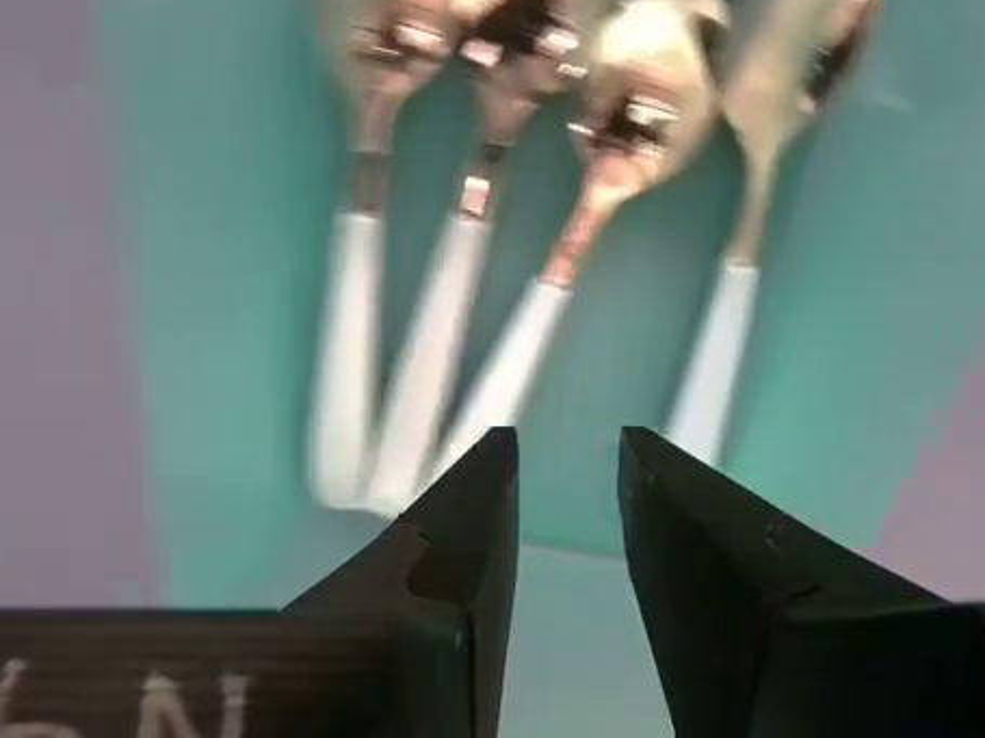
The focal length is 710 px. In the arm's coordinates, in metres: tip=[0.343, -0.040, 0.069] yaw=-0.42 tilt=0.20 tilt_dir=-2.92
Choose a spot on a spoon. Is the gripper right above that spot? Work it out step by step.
Spoon: pixel (806, 16)
Going straight down, the gripper lands at: (605, 290)
Offset right in the picture ≈ 0.034 m
Offset up in the picture ≈ 0.060 m
Picture right, in the arm's axes = (cos(yaw), sin(yaw)) = (cos(-0.42), sin(-0.42)) = (0.913, -0.408)
Picture up, in the arm's axes = (-sin(yaw), cos(yaw)) = (0.408, 0.913)
Move = offset right * picture right + offset up * picture up = 0.034 * (0.913, -0.408) + 0.060 * (0.408, 0.913) = (0.056, 0.041) m
New position = tip + move = (0.343, -0.040) + (0.056, 0.041) = (0.399, 0.001) m
Length of the move = sqrt(0.056^2 + 0.041^2) = 0.069 m
Lined up (within 0.02 m)? 0.069 >= 0.02, so no
